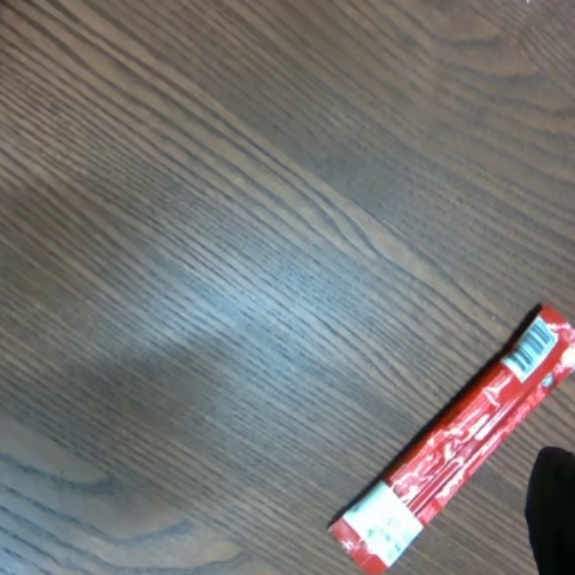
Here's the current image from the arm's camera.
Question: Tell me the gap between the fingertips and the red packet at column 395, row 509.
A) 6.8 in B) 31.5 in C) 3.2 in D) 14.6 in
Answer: A

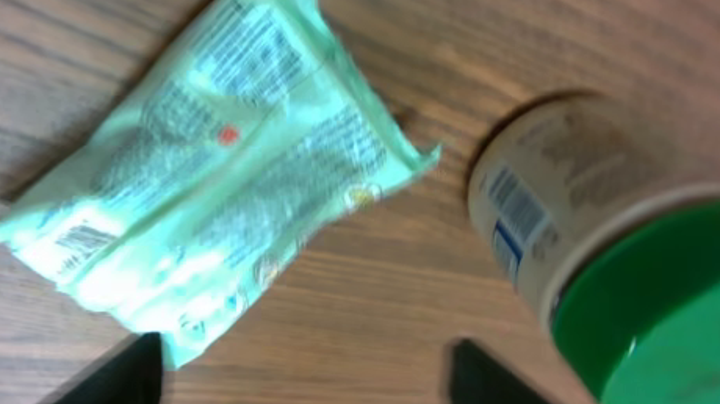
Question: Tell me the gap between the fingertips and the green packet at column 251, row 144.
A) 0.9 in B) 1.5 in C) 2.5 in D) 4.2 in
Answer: C

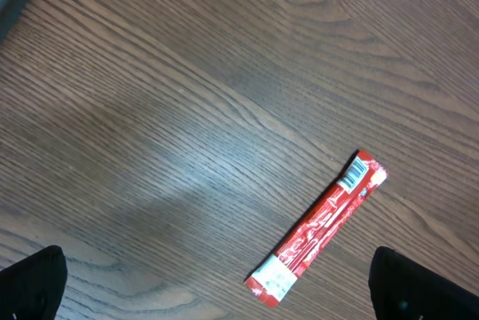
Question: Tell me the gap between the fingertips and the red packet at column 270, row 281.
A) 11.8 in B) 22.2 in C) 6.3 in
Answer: C

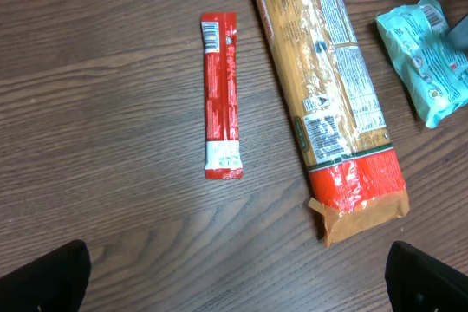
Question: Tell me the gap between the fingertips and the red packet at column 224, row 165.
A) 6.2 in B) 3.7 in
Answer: A

